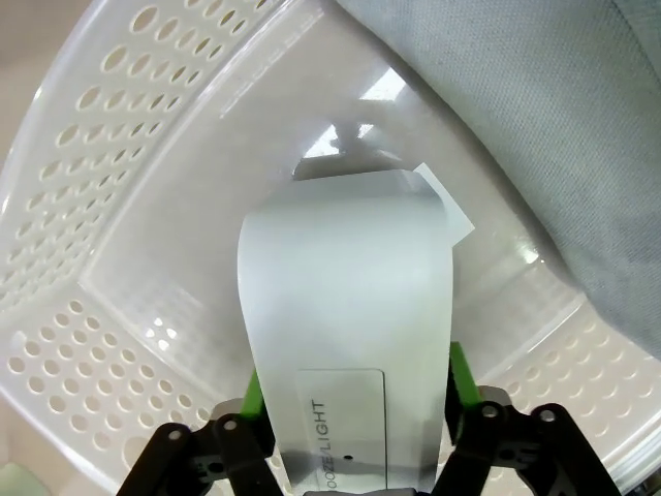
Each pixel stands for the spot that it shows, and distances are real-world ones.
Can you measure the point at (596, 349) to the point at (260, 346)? about 5.6 inches
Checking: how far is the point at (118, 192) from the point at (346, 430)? about 5.2 inches
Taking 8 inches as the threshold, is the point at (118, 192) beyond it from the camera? no
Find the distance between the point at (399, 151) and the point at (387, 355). about 3.3 inches
